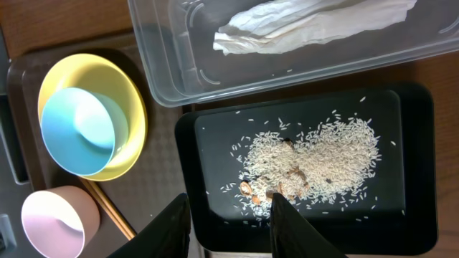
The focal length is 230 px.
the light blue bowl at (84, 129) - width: 11.7 centimeters
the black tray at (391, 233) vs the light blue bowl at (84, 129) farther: the light blue bowl
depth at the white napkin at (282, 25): 25.2 centimeters
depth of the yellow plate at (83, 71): 34.1 centimeters
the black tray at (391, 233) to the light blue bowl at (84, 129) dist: 44.6 centimeters
